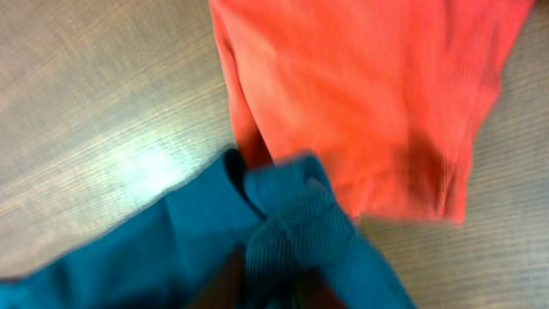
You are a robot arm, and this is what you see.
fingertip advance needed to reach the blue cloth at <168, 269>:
1.9 in
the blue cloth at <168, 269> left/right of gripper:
left
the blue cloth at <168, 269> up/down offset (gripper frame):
2.3 in down
